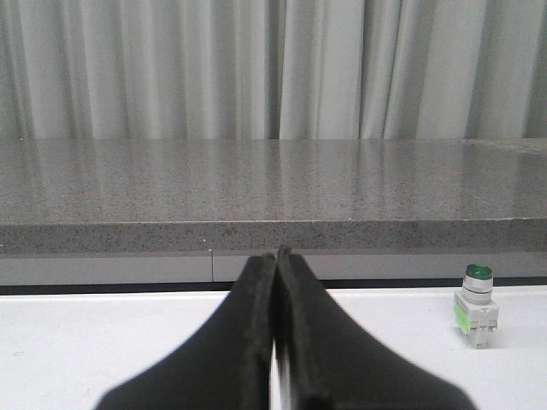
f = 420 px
Question: Work out how far pixel (x=190, y=200) is from the camera's viewpoint.
Answer: ~60.2 cm.

Question: Where along the depth axis is pixel (x=13, y=38), counting from the camera?
Answer: ~104.1 cm.

Question: How far from the camera would you say pixel (x=516, y=269) is?
Answer: ~54.7 cm.

Question: From this vantage point, how far off is pixel (x=363, y=29)?
Answer: ~104.4 cm.

Question: How far is pixel (x=190, y=200) to pixel (x=73, y=71)?
Answer: ~69.0 cm.

Question: Depth of pixel (x=9, y=73) from the viewer?
Answer: ~106.9 cm.

